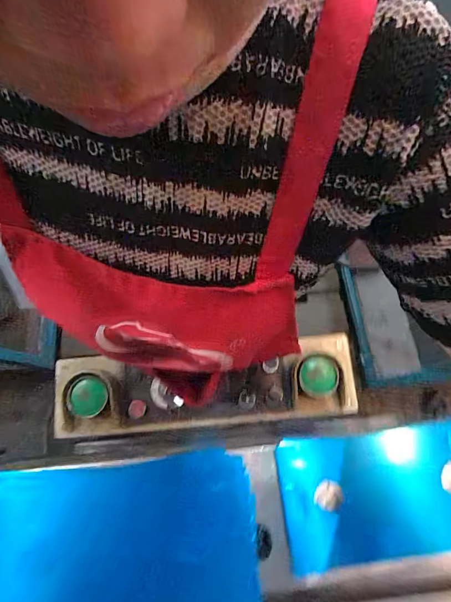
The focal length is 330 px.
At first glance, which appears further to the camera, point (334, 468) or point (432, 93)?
point (334, 468)

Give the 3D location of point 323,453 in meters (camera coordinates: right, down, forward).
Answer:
(0.155, 0.241, 0.528)

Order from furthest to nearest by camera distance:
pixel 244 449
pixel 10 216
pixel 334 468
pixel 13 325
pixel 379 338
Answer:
pixel 379 338 > pixel 13 325 > pixel 334 468 > pixel 244 449 > pixel 10 216

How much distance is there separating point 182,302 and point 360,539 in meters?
0.443

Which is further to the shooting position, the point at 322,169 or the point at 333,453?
the point at 333,453

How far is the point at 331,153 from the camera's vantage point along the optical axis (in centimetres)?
18.2

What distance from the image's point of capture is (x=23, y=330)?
1.198m

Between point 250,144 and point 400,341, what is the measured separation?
130.3 centimetres

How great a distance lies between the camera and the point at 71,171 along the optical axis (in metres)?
0.203

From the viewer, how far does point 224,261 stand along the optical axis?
232mm

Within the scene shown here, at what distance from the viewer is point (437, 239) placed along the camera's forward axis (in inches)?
7.48

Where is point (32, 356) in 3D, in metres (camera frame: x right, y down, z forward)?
(-0.714, 0.204, 1.235)

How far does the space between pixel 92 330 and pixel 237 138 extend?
221mm

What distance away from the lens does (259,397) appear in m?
0.601

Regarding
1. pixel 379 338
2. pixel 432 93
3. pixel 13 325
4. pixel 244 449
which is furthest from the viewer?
pixel 379 338

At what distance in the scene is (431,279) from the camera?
206 millimetres

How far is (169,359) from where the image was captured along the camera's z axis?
37.7 cm

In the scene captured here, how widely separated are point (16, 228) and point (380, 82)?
9.45 inches

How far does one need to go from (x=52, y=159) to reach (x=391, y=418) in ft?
2.569

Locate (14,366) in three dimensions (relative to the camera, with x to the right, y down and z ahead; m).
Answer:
(-0.924, 0.285, 1.456)

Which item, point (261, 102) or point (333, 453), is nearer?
point (261, 102)

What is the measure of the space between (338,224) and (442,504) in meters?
0.454

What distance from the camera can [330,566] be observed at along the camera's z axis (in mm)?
441
